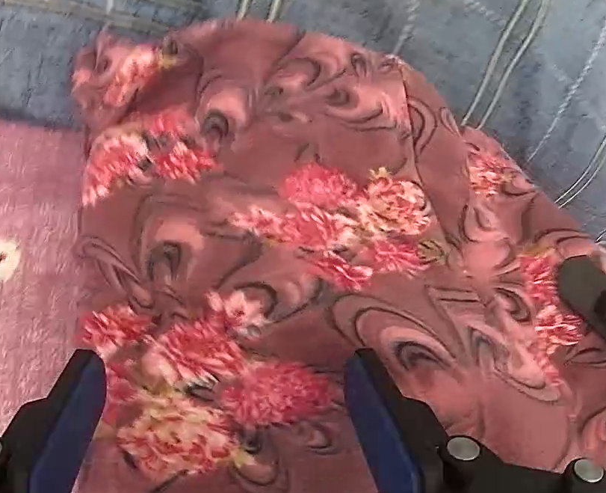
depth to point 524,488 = 0.069 meters
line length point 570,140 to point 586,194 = 0.077 meters
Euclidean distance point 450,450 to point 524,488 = 0.017 meters
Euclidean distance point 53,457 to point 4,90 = 0.191 meters
